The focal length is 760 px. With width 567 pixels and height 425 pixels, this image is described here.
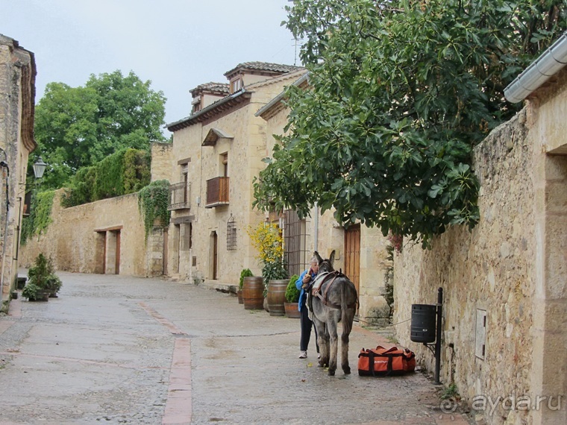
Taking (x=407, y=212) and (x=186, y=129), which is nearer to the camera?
(x=407, y=212)

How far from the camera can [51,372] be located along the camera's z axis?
346 inches

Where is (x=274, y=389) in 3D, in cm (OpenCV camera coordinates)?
(-9, 192, 824)

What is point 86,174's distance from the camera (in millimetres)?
43625

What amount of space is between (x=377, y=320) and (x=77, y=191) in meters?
32.2

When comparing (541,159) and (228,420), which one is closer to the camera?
(541,159)

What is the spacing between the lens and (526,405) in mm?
5473

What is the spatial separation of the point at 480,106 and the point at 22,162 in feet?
54.3

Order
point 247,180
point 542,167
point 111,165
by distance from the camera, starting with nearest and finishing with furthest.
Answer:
point 542,167, point 247,180, point 111,165

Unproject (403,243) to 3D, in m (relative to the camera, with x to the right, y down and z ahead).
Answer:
(1.79, 0.46, 11.29)

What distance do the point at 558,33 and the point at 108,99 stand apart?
47661 mm

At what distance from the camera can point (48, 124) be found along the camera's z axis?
50.8 m

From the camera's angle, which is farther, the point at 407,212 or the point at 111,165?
the point at 111,165

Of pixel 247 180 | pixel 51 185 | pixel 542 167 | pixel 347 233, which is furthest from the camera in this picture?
pixel 51 185

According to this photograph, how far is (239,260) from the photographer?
25.9 meters

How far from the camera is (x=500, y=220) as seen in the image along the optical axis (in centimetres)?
632

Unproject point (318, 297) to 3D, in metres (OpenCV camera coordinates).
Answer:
(0.44, 1.05, 9.34)

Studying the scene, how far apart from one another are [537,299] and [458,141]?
96.3 inches

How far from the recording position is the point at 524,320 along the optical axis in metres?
5.66

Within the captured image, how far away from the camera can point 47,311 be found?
16.6 m

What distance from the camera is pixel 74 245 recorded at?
42750 millimetres

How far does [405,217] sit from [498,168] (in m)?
1.49

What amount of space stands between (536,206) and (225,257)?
22.3 metres
